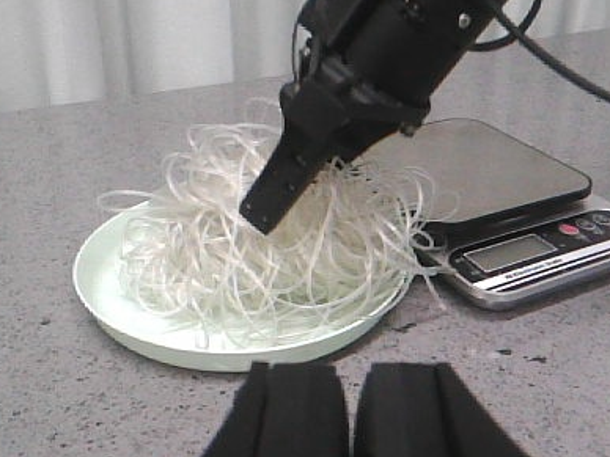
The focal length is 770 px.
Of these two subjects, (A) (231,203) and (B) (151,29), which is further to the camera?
(B) (151,29)

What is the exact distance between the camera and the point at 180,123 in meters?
0.691

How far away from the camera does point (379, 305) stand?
1.300 ft

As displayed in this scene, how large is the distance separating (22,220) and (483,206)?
0.984 feet

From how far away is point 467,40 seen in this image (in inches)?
12.80

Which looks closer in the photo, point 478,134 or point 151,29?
point 478,134

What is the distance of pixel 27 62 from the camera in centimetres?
72.1

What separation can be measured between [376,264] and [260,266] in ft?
0.194

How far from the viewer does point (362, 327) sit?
0.384 m

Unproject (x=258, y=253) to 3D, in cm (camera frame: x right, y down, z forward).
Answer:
(-2.3, 1.3, 39.0)

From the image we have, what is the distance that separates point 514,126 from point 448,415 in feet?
2.069

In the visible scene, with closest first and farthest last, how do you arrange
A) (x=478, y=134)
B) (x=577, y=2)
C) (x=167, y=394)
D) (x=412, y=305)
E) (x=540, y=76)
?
(x=167, y=394) < (x=412, y=305) < (x=478, y=134) < (x=540, y=76) < (x=577, y=2)

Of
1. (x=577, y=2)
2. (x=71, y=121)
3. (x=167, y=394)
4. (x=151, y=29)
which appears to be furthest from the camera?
(x=577, y=2)

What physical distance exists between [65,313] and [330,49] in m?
0.209

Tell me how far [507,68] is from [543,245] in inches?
18.30

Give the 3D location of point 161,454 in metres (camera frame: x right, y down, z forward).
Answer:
(-0.061, 0.096, 0.332)

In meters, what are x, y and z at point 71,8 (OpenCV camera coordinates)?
(-0.206, -0.195, 0.704)

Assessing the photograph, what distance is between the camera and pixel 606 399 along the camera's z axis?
0.359 m

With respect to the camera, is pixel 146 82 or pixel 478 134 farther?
pixel 146 82

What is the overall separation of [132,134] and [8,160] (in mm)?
102

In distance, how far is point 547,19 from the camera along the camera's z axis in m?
0.971

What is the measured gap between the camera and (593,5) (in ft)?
3.251

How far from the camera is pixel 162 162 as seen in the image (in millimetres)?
610
